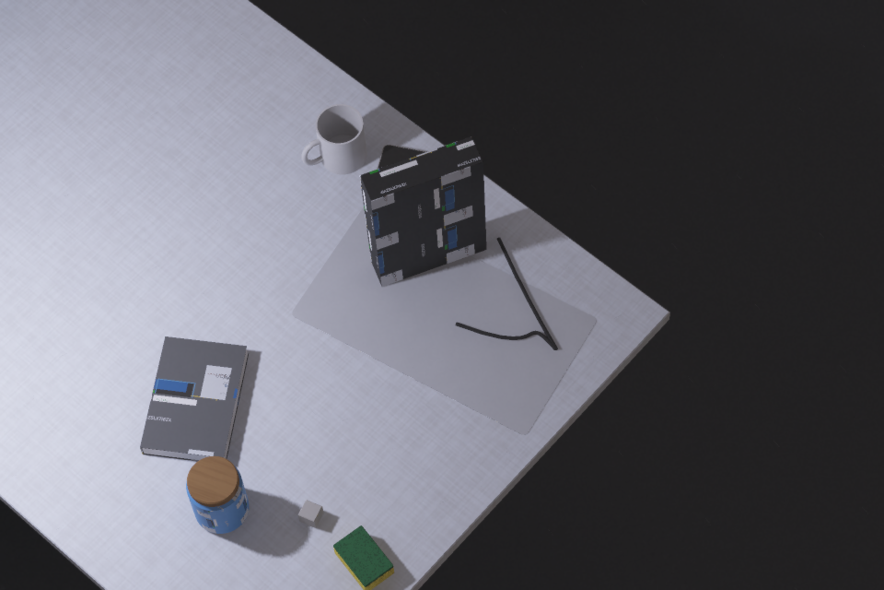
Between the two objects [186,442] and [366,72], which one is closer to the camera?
[186,442]

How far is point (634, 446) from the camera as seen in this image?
450.0cm

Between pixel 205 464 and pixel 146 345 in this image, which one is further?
pixel 146 345

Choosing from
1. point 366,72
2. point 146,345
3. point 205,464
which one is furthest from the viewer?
point 366,72

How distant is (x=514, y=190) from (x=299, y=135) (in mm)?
987

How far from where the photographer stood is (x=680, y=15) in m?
4.980

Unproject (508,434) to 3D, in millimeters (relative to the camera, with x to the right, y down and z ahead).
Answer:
(108, 225, 3610)

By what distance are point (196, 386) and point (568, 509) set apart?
1.072 meters

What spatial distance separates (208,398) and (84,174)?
0.507 metres

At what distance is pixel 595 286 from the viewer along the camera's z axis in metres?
3.729

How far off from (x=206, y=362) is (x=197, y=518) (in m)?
0.274

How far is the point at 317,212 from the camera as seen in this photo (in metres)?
3.814

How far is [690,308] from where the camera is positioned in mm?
4640

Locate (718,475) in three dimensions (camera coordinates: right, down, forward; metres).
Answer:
(0.553, 0.360, 4.465)

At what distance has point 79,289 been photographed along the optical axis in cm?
376.1

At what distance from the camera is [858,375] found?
14.944 ft

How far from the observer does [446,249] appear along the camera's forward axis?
371.3 centimetres

